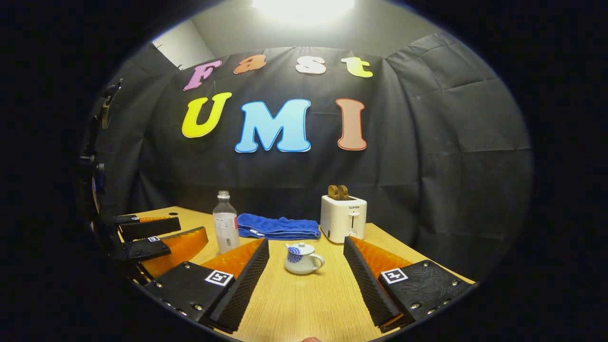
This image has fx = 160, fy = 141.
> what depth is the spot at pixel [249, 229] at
About 49.7 cm
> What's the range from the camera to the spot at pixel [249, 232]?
About 47.3 cm
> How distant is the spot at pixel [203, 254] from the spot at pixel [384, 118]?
About 102.8 cm
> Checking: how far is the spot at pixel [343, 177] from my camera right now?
About 69.7 cm
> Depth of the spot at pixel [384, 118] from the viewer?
About 71.3 cm
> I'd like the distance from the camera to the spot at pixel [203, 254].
About 28.0 cm
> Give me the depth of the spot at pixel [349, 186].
About 69.4 cm
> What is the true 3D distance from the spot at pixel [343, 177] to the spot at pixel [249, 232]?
About 48.8 cm
